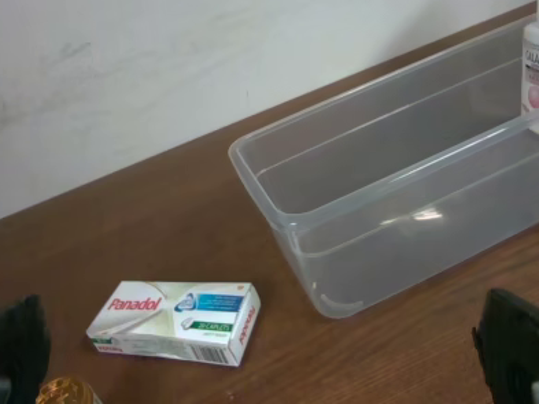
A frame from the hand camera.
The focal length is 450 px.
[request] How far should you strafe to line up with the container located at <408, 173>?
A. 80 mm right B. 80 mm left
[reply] A. 80 mm right
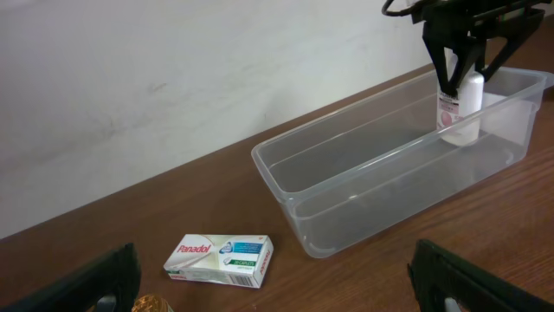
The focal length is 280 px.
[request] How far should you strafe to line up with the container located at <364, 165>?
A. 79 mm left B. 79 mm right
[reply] B. 79 mm right
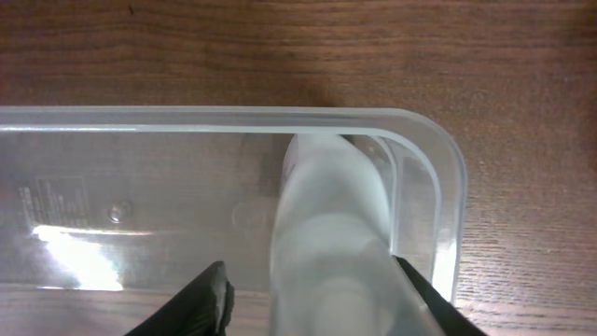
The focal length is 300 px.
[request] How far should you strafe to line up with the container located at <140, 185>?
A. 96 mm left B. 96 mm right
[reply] A. 96 mm left
